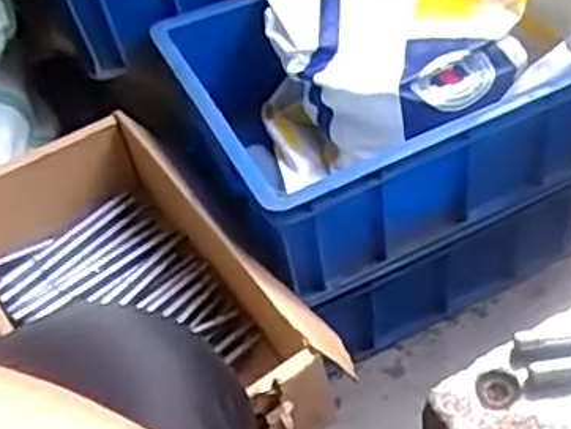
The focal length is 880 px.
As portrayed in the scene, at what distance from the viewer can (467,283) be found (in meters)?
0.94

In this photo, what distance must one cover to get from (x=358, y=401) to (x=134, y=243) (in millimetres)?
282

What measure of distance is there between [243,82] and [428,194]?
256 millimetres

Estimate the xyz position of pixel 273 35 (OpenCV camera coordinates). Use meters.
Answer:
(-0.010, -0.180, 0.904)

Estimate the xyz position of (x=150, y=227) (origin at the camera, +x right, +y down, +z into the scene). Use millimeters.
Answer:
(-135, 14, 935)

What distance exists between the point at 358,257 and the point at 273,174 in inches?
6.05

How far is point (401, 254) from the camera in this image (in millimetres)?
843

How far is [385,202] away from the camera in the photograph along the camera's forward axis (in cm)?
78.4

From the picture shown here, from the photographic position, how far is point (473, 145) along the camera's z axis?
2.601 ft

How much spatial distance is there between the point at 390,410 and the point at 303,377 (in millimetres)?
237

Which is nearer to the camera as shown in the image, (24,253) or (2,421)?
(2,421)

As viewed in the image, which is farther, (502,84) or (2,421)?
(502,84)

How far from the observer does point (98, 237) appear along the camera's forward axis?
0.93 meters

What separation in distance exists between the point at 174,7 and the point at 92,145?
0.520 ft

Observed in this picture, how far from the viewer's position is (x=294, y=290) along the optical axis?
816mm

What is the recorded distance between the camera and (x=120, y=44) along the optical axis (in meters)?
0.92

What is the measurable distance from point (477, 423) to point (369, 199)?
38.5 cm

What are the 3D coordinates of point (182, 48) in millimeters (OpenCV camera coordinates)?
(-101, -168, 922)

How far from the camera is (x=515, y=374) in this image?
16.74 inches

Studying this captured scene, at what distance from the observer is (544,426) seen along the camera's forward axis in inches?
15.75
